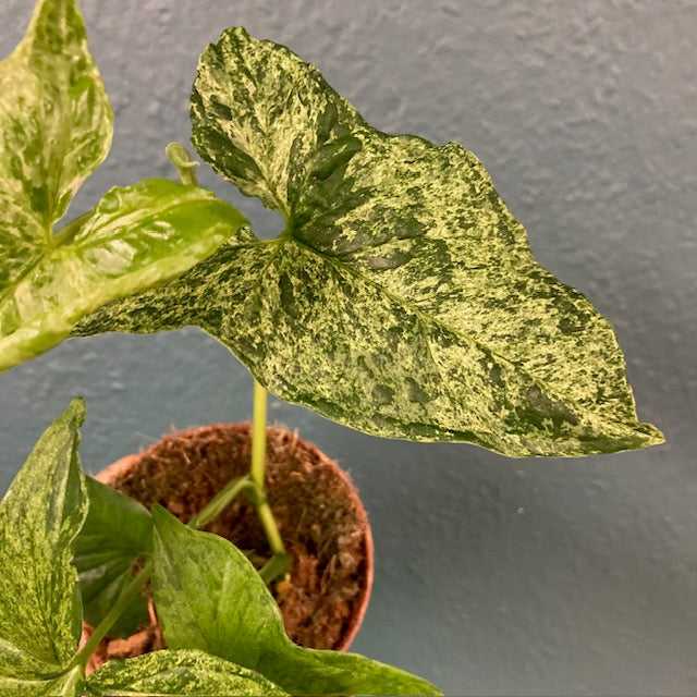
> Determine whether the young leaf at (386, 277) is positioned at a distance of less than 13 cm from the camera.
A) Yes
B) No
B
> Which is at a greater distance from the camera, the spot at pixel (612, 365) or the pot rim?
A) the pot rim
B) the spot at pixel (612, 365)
A
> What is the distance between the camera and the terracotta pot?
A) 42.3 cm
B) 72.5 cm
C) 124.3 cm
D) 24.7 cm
A
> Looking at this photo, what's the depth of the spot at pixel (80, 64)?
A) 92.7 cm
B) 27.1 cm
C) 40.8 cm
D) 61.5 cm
B
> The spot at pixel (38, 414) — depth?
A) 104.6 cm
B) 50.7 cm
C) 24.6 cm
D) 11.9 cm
B
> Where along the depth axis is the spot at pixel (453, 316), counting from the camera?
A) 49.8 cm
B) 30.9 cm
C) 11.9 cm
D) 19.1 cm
B
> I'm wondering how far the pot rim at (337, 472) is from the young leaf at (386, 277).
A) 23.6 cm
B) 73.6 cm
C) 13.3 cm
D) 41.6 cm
C
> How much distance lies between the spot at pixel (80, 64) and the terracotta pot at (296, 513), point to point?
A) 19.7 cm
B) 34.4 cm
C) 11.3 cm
A
